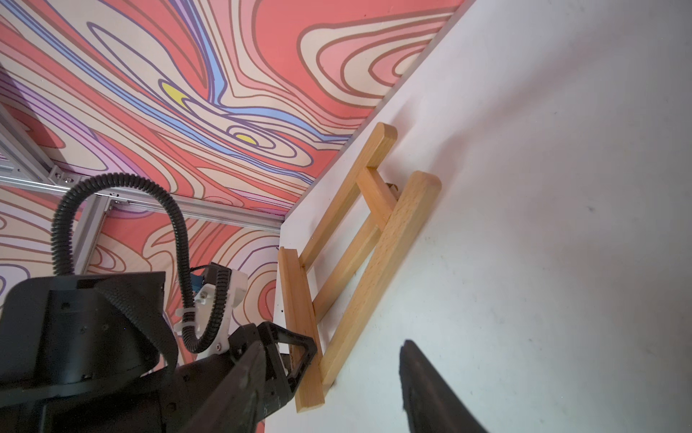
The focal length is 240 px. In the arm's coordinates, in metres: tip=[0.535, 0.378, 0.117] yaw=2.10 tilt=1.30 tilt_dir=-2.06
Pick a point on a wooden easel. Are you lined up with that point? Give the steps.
Wooden easel: pixel (390, 229)
Where the gripper would land if lowered straight down: (496, 357)
Error right in the image: about -0.041 m
Error up in the image: about 0.085 m
Image right, in the arm's axes = (cos(yaw), sin(yaw)) = (cos(2.10), sin(2.10)) = (-0.505, 0.863)
Image up, in the arm's axes = (-sin(yaw), cos(yaw)) = (-0.863, -0.505)
Move = error right * image right + error up * image up = -0.041 * (-0.505, 0.863) + 0.085 * (-0.863, -0.505) = (-0.053, -0.078) m
New position = tip + move = (0.535, 0.378) + (-0.053, -0.078) = (0.482, 0.300) m
Length of the move = sqrt((-0.053)^2 + (-0.078)^2) = 0.094 m
Lined up (within 0.02 m)? 0.094 >= 0.02, so no
